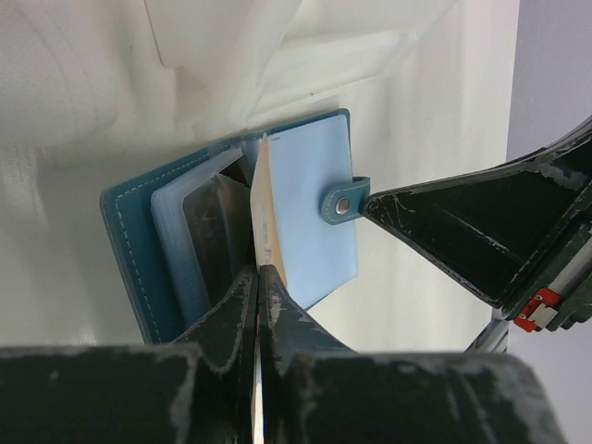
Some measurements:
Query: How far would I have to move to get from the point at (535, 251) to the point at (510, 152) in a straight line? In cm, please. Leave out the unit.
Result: 43.5
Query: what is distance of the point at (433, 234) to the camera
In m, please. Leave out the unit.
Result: 0.204
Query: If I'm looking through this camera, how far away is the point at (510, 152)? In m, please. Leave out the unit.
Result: 0.556
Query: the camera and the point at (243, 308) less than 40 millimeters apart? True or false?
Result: False
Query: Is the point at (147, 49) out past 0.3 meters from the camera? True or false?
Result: False
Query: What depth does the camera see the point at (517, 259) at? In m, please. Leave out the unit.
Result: 0.182
